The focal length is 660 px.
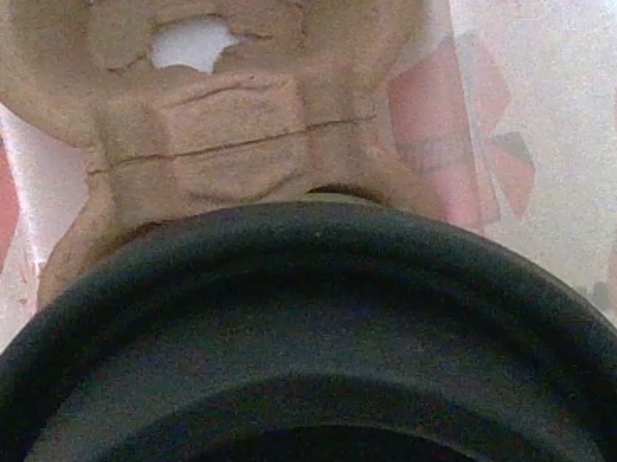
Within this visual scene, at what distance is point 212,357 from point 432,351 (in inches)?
0.79

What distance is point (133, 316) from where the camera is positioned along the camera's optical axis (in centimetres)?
6.9

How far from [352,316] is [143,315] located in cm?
2.2

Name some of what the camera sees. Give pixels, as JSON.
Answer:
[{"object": "takeout coffee", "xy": [204, 143]}, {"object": "brown moulded-pulp cup carrier", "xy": [212, 17]}]

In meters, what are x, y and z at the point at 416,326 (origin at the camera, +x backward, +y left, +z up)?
(-0.063, -0.010, -0.009)

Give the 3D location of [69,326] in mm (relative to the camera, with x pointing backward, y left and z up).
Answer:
(-69, 25, -10)

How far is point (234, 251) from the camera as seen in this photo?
67 millimetres

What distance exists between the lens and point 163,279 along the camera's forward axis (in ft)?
0.223

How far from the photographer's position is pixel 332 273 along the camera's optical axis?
0.068 metres

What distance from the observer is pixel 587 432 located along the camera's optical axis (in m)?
0.068

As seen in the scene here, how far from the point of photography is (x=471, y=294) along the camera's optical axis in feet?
0.225

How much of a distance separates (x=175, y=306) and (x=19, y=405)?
0.021 m

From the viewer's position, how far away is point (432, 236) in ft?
0.220

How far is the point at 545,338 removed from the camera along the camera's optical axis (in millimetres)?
70
